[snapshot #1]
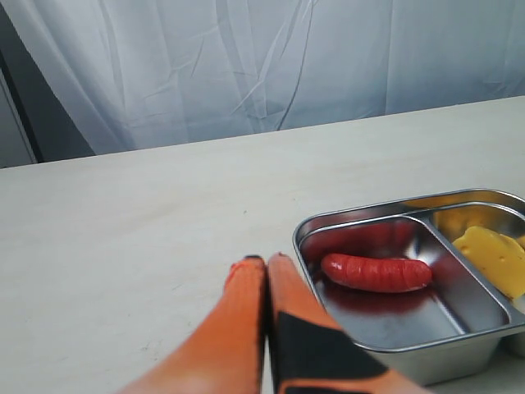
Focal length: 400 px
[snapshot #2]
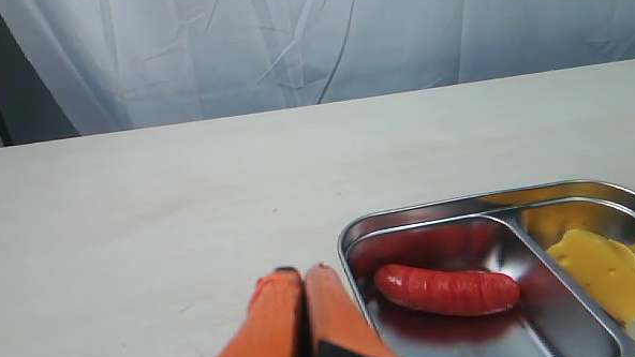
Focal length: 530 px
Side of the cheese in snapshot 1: right.
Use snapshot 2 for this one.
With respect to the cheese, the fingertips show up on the left side of the frame.
